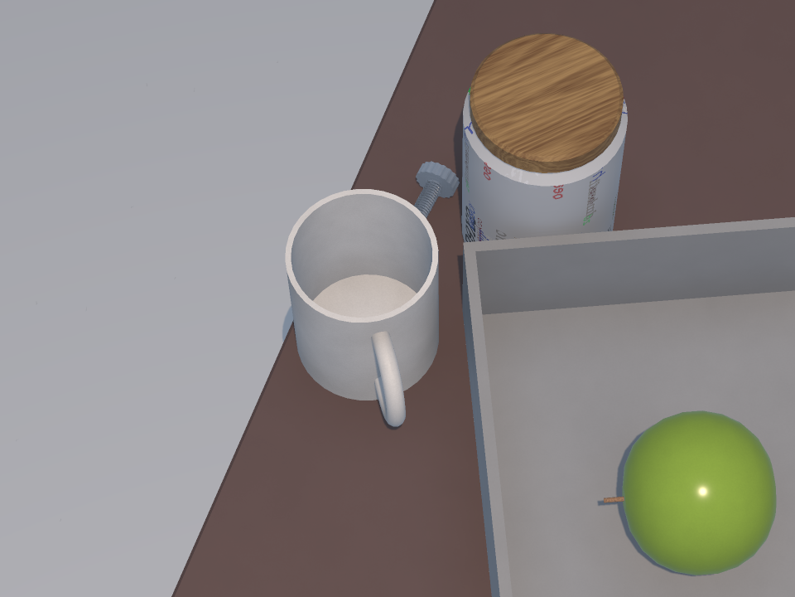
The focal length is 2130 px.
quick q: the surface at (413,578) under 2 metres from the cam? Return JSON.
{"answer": true}
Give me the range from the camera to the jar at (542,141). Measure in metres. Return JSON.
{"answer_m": 1.074}
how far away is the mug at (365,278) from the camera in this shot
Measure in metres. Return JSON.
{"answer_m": 1.193}
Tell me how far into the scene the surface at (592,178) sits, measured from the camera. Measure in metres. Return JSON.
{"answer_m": 1.092}
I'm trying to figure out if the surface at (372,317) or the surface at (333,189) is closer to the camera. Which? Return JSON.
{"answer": "surface at (372,317)"}
